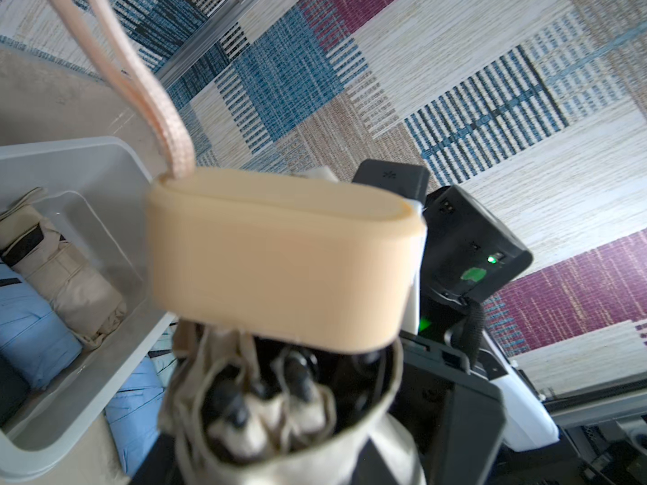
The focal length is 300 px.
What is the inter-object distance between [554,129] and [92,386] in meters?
0.74

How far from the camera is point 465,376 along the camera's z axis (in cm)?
16.3

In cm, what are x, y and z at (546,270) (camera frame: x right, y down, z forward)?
(38.6, 4.3, 62.9)

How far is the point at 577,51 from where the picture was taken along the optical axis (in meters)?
0.57

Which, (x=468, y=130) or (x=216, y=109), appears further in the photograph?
(x=216, y=109)

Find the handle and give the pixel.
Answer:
(278,263)

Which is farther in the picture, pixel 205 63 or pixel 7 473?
pixel 205 63

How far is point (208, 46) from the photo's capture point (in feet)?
2.22

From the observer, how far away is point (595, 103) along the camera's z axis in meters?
0.57

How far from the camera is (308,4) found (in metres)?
0.62

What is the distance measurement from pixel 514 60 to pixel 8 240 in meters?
0.79

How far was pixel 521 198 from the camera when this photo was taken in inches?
24.26

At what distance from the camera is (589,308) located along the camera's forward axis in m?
0.63

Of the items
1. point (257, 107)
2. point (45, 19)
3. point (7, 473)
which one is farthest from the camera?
point (257, 107)

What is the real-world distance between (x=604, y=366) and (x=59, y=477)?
824 millimetres

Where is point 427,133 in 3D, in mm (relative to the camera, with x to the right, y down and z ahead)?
(194, -200, 626)

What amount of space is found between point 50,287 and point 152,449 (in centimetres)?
34.9

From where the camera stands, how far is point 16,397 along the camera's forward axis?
0.23 metres
